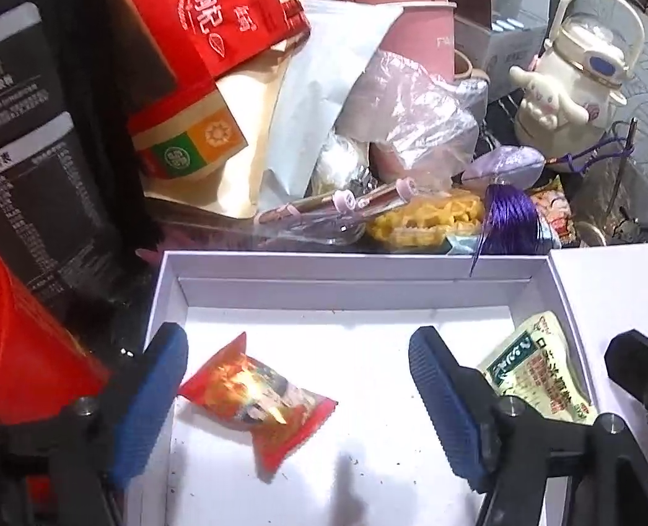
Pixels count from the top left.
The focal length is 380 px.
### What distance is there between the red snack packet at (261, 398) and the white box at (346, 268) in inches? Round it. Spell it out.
Three inches

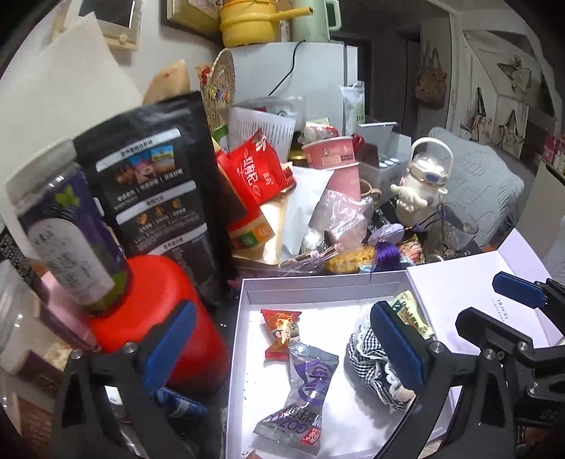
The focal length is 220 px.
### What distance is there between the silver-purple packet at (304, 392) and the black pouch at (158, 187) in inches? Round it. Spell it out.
Nine inches

